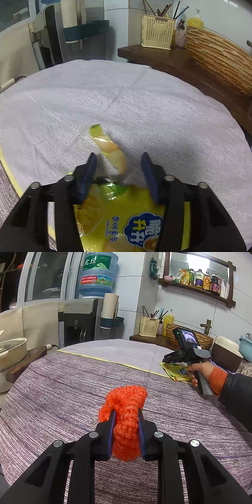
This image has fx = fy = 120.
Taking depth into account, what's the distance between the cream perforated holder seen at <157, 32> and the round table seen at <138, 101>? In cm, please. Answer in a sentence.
A straight line from the cream perforated holder seen at <157, 32> to the round table seen at <138, 101> would be 41.6 centimeters long.
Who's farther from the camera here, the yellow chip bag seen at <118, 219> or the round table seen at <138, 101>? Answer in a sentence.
Of the yellow chip bag seen at <118, 219> and the round table seen at <138, 101>, the one farther from the camera is the round table.
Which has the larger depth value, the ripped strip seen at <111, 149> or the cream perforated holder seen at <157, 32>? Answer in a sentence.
Of the ripped strip seen at <111, 149> and the cream perforated holder seen at <157, 32>, the more remote from the camera is the cream perforated holder.
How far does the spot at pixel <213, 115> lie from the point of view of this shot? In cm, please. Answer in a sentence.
The image puts the spot at pixel <213, 115> at a depth of 17.0 centimeters.
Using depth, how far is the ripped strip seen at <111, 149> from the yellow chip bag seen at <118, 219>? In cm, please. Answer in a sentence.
Taking depth into account, the ripped strip seen at <111, 149> and the yellow chip bag seen at <118, 219> are 7.0 centimeters apart.
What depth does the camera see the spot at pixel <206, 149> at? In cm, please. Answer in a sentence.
The spot at pixel <206, 149> appears at a camera distance of 13.2 centimeters.
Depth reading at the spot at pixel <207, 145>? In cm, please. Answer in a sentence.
Looking through the camera, the spot at pixel <207, 145> is about 13.6 centimeters away.
